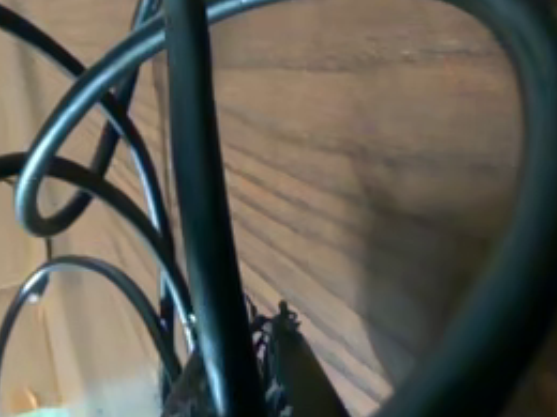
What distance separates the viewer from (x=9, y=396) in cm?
112.8

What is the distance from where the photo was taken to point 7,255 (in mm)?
1073

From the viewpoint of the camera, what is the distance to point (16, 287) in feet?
3.58

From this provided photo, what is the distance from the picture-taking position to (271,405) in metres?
0.08

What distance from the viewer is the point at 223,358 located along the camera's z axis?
0.246ft
